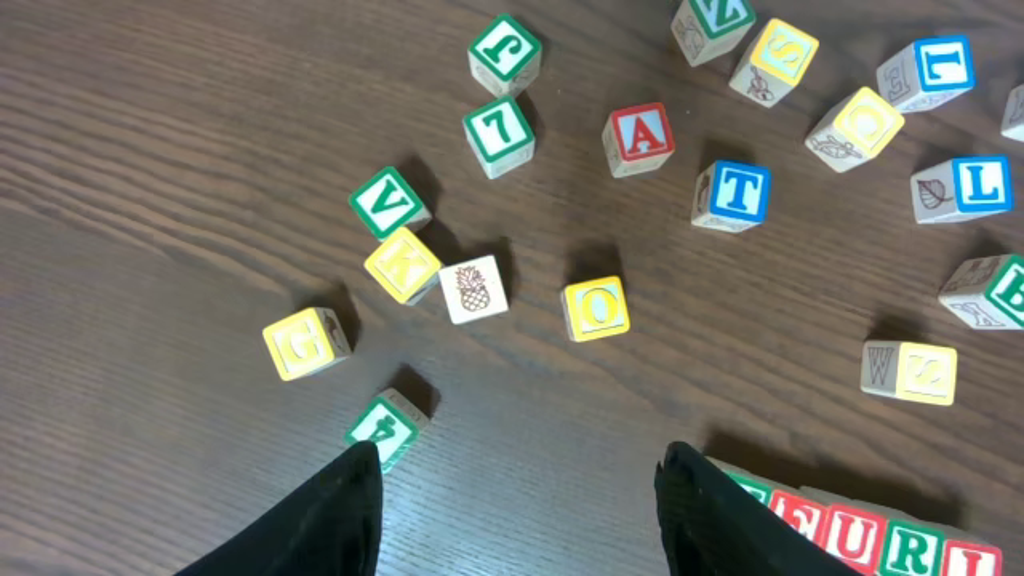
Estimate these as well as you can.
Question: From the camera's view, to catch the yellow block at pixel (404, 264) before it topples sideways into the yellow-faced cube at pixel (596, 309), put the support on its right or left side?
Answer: right

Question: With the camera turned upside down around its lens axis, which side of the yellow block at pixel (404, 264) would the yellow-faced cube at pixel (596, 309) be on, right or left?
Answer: left

